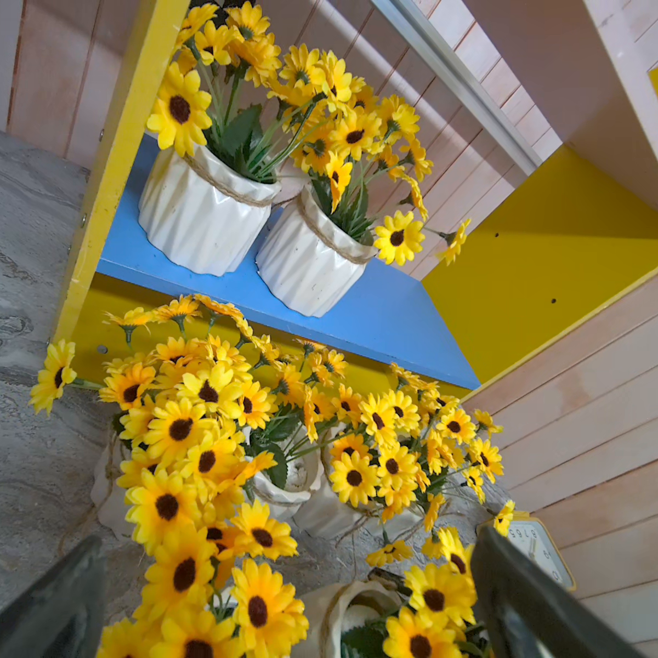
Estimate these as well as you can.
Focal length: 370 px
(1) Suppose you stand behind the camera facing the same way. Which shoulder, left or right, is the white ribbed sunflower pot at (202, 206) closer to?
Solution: left
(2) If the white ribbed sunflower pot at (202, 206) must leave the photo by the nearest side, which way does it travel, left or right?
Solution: left
